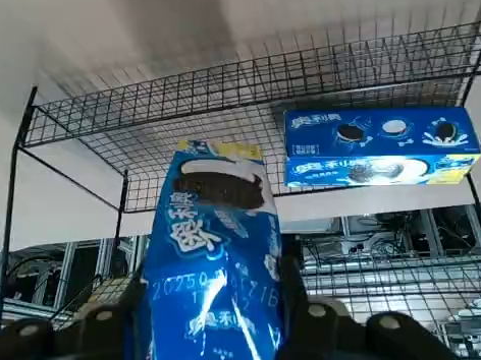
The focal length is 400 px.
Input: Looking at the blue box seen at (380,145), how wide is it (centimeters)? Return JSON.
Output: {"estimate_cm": 7.6}
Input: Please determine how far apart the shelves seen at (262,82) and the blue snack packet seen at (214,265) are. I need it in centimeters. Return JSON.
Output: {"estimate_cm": 24.6}
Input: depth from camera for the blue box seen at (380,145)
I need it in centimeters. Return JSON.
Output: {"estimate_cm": 35.4}
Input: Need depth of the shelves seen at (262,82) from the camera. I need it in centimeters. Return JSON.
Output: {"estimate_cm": 35.6}
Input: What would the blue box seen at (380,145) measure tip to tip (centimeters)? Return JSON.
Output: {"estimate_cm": 17.1}
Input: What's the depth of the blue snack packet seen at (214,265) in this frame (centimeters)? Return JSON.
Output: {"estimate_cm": 12.8}
